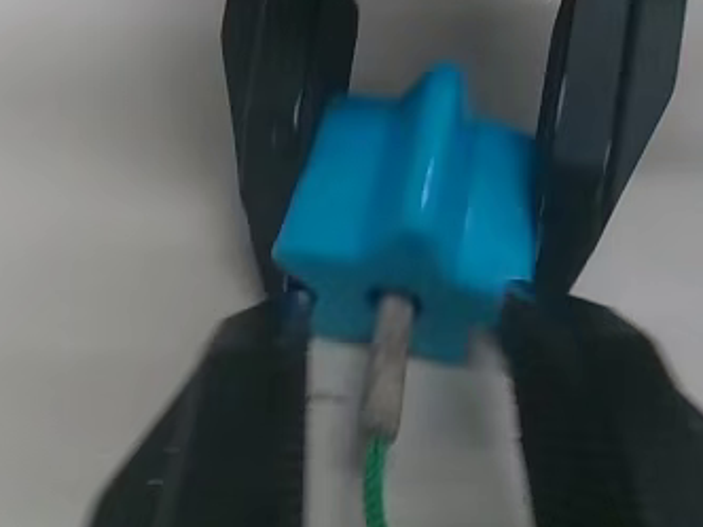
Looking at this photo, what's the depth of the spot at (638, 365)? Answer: Estimated at 76 millimeters.
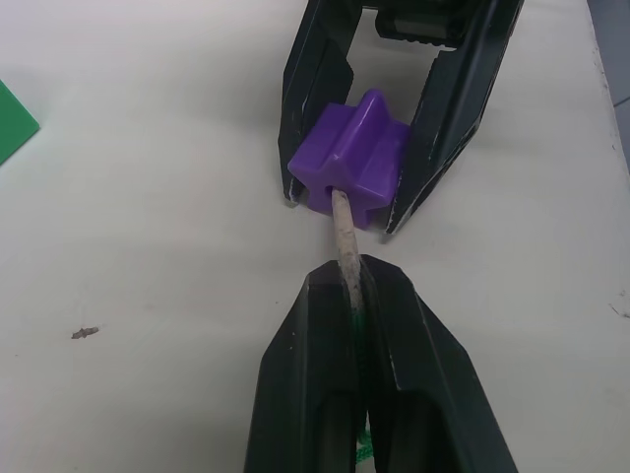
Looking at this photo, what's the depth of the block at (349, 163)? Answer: Estimated at 104 millimeters.
